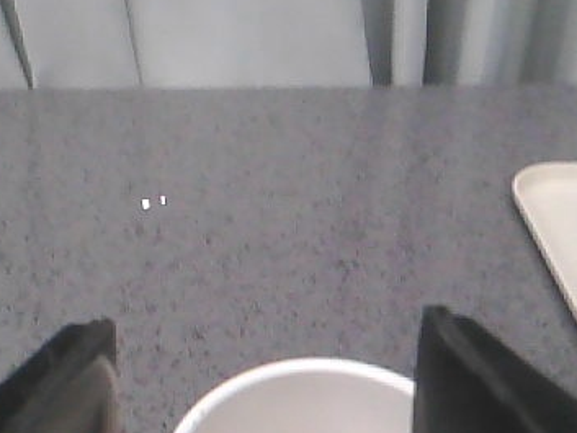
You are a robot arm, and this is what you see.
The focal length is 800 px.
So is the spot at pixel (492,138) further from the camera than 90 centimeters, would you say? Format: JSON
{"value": false}
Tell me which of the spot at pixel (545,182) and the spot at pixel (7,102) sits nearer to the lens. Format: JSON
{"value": "spot at pixel (545,182)"}
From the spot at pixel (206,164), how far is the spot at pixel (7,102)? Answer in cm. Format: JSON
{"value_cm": 19.4}
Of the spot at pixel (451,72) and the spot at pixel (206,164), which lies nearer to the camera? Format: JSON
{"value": "spot at pixel (206,164)"}
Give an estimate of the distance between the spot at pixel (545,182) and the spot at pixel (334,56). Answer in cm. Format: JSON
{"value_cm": 20.9}
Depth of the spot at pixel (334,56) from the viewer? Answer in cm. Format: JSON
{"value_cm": 64.8}
